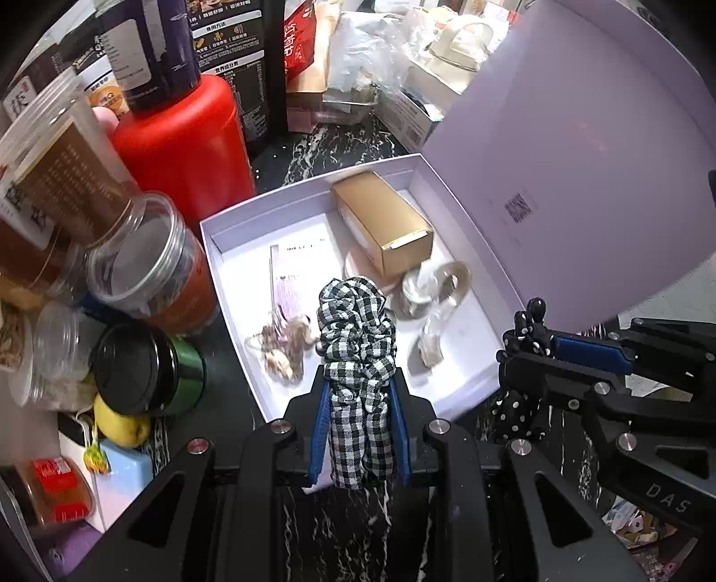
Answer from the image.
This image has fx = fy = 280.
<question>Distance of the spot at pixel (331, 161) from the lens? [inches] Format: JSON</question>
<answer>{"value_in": 11.8}</answer>
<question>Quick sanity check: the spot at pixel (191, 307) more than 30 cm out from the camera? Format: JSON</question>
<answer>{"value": false}</answer>
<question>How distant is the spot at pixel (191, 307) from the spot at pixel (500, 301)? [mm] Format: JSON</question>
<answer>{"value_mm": 255}</answer>
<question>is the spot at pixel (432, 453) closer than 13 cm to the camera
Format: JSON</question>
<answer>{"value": true}</answer>
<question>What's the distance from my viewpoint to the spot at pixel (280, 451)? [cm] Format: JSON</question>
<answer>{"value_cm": 6.9}</answer>
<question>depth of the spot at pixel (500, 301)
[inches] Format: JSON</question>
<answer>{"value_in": 8.5}</answer>
